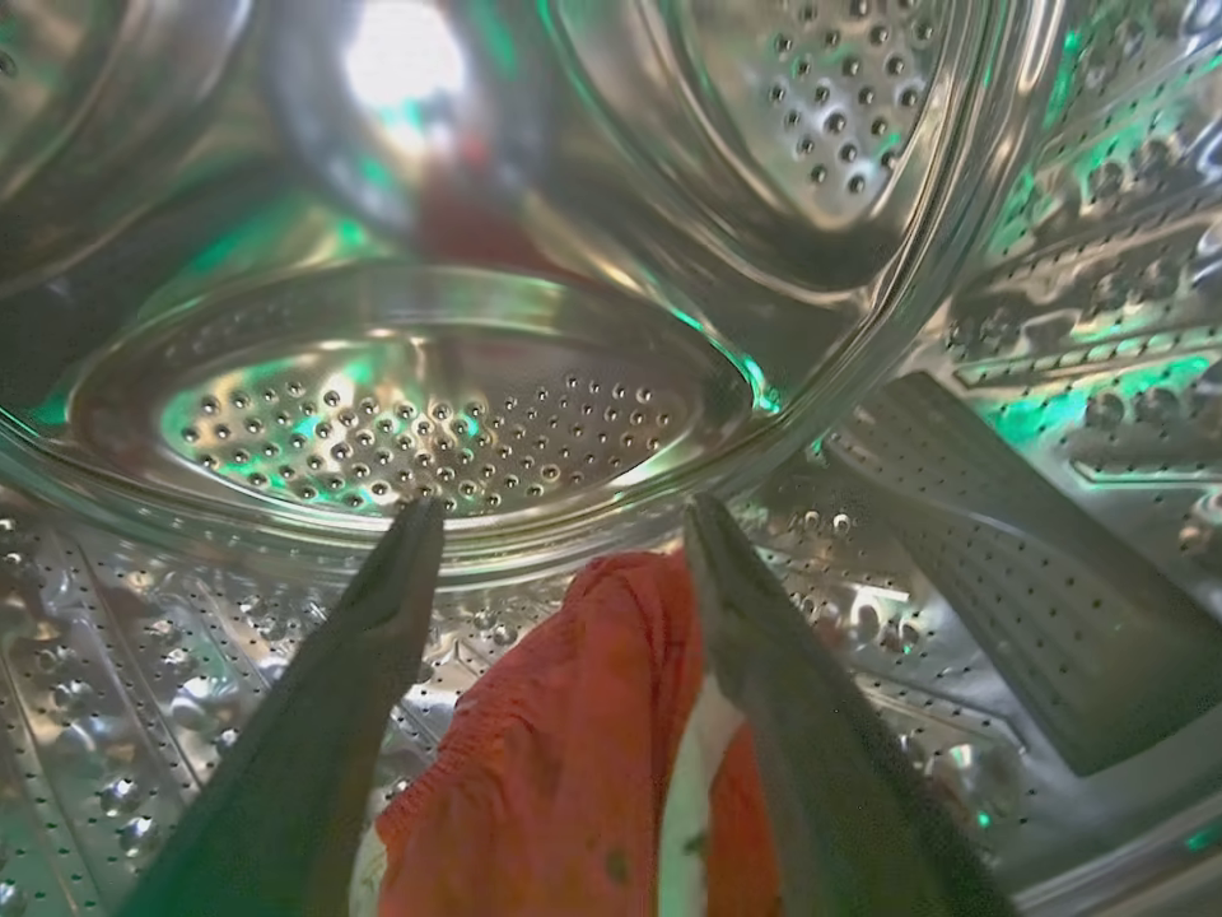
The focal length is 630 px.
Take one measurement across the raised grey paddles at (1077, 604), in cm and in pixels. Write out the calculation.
Actual span ~ 15.4 cm
Opposite edges: (896, 380), (1178, 729)
Span in pixels = sqrt((1178 - 896)**2 + (729 - 380)**2) = 449 px
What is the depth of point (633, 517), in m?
0.36
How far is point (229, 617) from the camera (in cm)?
28.6
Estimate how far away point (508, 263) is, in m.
0.29
